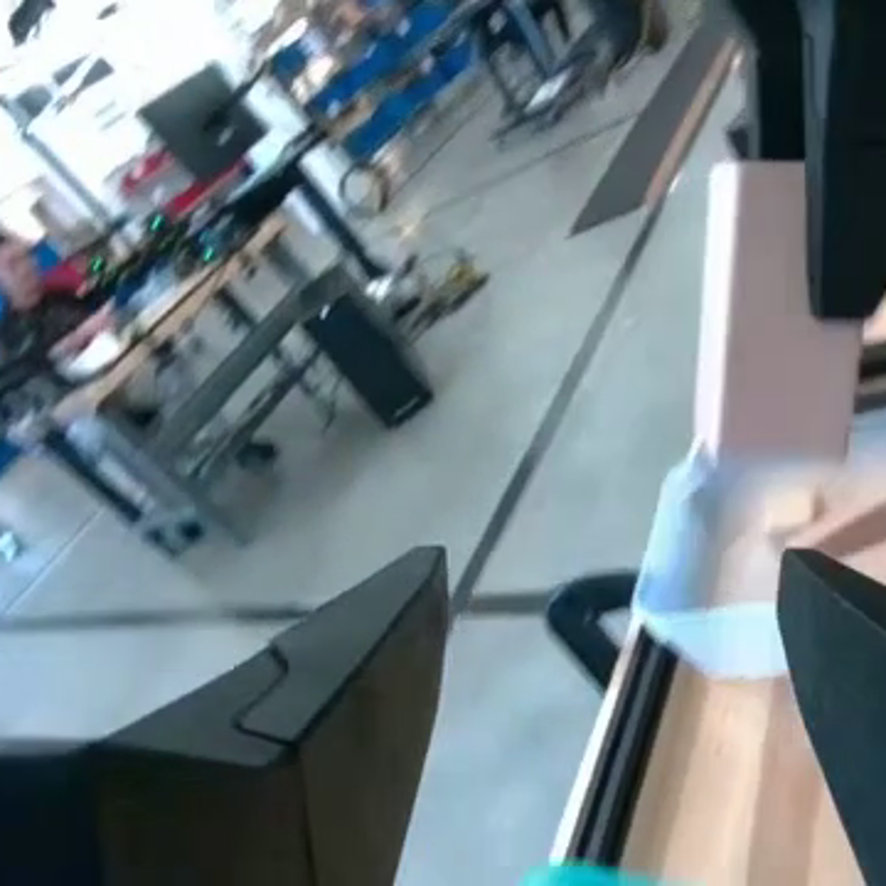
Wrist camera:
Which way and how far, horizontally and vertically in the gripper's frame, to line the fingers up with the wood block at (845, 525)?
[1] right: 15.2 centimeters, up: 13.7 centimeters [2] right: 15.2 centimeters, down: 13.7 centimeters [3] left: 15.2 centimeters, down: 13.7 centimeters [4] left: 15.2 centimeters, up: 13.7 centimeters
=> 2
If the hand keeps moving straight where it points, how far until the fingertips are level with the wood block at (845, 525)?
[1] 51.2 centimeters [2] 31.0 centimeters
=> 2
